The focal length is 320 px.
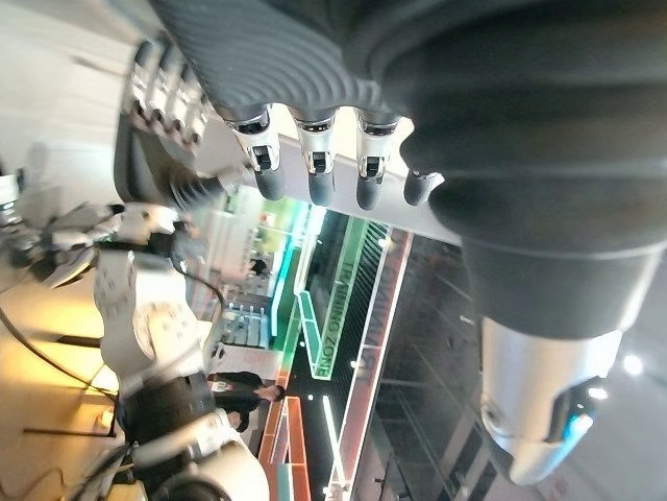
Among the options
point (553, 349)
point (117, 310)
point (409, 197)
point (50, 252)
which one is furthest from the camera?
point (50, 252)

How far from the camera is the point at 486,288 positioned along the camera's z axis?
68 mm

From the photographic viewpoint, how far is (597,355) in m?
0.063

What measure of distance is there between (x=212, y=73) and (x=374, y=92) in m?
0.039

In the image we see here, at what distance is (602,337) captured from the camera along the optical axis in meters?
0.061

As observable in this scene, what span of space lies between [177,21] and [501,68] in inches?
2.46

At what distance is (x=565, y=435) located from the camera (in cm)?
7.6

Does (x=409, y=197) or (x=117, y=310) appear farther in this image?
(x=117, y=310)

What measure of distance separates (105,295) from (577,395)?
0.333 meters

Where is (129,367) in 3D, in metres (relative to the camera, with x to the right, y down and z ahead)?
(-0.176, 0.082, 0.276)

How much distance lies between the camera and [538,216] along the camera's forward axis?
5.1cm

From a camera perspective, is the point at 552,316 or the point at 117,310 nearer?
the point at 552,316

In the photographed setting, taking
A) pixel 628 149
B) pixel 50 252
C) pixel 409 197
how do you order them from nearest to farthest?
pixel 628 149 < pixel 409 197 < pixel 50 252

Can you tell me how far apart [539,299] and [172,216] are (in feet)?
1.026

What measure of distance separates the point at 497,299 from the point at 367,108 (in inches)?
2.25

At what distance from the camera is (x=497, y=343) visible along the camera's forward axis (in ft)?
0.240

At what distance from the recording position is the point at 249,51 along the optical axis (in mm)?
68

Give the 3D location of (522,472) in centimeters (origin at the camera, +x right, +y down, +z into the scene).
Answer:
(4.9, 5.4, 8.8)

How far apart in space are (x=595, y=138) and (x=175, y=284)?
32.4 cm

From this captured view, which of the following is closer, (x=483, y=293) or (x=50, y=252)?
(x=483, y=293)

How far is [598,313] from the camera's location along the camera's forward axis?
0.188 feet

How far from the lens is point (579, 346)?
6.2cm

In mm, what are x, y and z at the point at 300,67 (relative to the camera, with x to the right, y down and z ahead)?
(-8, -43, 70)
